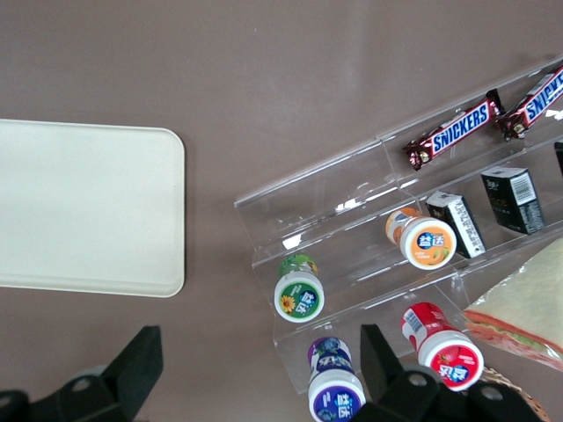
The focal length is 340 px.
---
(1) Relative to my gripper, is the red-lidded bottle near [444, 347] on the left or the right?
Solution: right
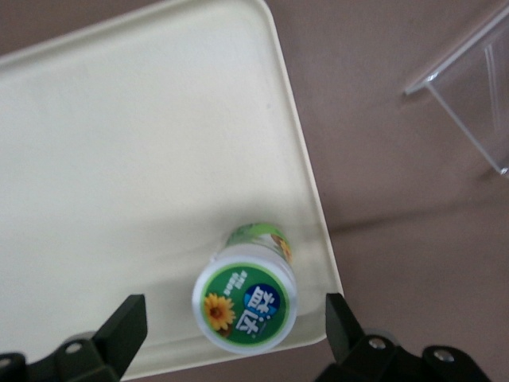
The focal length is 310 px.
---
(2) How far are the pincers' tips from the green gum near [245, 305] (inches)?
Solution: 0.4 inches
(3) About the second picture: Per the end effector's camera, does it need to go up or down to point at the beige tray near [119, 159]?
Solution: up
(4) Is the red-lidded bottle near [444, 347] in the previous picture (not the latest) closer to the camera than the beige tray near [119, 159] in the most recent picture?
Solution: no
